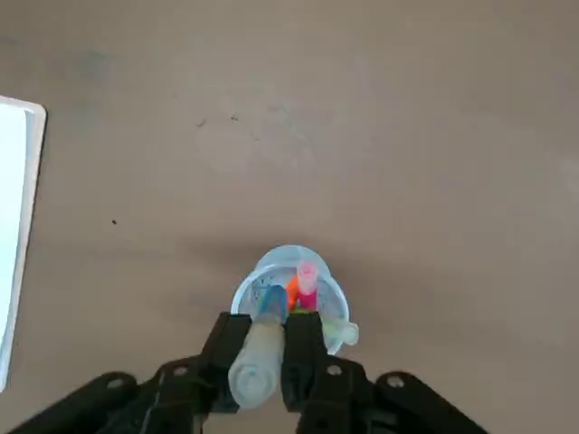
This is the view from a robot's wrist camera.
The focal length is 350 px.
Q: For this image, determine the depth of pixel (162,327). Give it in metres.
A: 0.365 m.
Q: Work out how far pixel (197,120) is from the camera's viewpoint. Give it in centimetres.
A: 34.4 cm.
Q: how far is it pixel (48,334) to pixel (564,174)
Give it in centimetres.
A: 55.6 cm.
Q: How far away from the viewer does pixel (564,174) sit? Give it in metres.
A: 0.345 m.
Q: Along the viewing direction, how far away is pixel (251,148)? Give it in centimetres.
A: 34.6 cm.
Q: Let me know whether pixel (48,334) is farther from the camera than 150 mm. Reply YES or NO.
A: YES.
